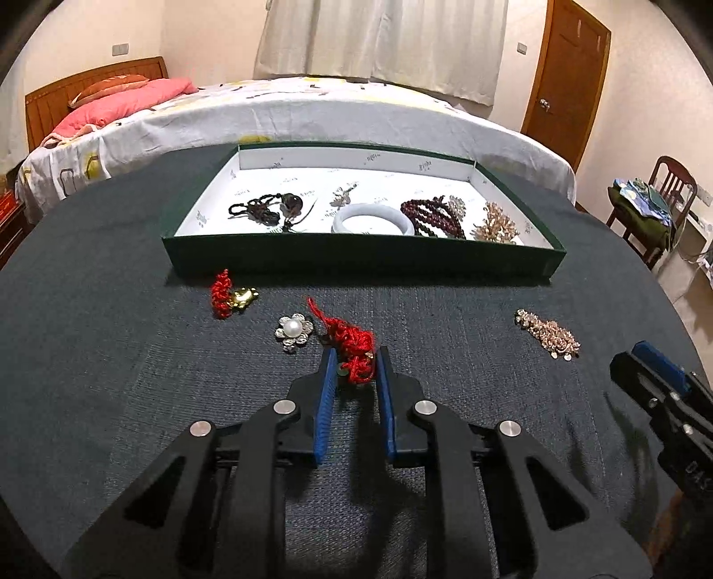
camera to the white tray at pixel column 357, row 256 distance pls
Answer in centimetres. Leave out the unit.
17.8
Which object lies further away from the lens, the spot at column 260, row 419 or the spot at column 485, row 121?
spot at column 485, row 121
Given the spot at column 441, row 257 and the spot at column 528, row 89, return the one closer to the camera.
spot at column 441, row 257
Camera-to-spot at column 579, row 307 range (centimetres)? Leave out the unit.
19.8
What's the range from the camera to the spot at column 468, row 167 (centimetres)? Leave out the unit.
34.3
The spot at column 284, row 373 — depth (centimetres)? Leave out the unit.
13.6
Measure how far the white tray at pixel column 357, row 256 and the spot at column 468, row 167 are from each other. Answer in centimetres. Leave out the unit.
27.6
